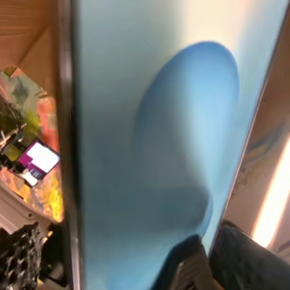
Q: how far to strafe and how far to raise or lower to aim at the phone at <158, 121>
A rough figure will do. Reply in plain English.
A: In the wrist camera view, aligning the jaws with the phone at <158, 121> takes a move of 1 cm right and 5 cm up.
